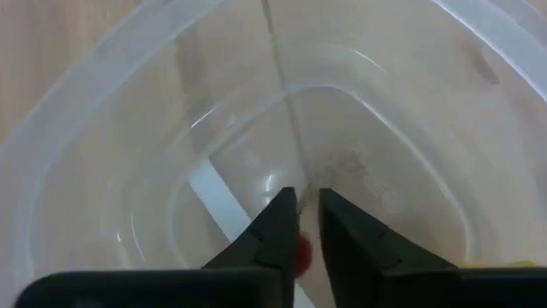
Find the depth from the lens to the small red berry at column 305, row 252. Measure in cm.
Estimated at 13.0 cm.
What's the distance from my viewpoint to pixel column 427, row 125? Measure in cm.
Close to 13.0 cm.
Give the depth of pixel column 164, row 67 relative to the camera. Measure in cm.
14.8 cm, roughly.
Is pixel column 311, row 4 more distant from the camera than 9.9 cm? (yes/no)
Yes
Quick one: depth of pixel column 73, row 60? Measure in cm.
Pixel column 73, row 60 sits about 15.5 cm away.
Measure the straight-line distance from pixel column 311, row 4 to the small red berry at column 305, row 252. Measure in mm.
Just about 108 mm.
